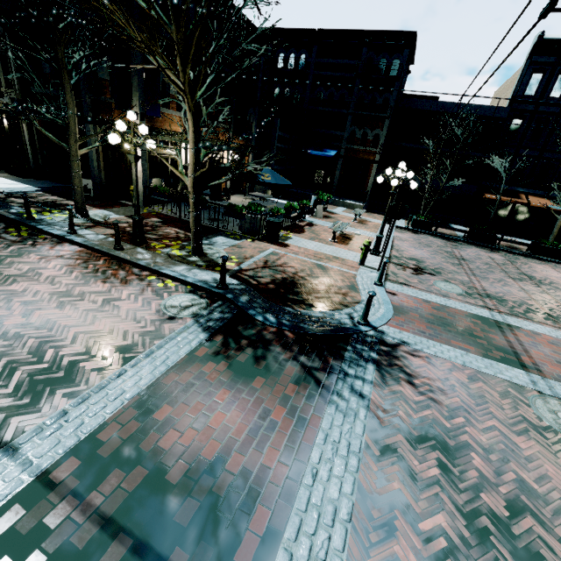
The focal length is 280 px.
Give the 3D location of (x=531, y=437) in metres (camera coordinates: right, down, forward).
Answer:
(3.96, 2.48, 4.42)

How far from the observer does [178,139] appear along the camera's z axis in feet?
41.1

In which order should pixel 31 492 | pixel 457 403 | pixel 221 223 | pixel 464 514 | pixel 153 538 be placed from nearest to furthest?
pixel 153 538
pixel 31 492
pixel 464 514
pixel 457 403
pixel 221 223

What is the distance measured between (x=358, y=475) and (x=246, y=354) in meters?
2.55

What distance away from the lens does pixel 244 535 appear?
2748mm

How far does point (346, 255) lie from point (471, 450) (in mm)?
8004

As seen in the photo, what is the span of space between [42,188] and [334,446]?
56.5ft

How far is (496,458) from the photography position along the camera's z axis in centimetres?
399

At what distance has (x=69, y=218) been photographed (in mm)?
8664

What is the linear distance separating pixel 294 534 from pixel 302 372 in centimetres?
235

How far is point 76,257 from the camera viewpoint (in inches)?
304

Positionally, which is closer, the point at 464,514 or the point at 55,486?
the point at 55,486

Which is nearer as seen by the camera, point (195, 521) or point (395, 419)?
point (195, 521)

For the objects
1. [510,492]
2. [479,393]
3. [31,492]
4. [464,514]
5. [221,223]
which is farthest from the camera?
[221,223]

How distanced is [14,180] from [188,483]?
60.3 ft

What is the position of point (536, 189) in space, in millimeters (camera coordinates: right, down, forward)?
(20981, -7424, 22953)

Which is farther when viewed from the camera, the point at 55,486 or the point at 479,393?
the point at 479,393

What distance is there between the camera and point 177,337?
5.30m

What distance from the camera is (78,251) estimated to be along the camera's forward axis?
810 centimetres

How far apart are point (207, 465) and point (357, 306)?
5371 mm

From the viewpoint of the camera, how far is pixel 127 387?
409cm

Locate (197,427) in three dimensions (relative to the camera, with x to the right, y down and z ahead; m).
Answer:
(-1.09, 1.94, 3.70)

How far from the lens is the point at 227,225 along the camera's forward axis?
462 inches
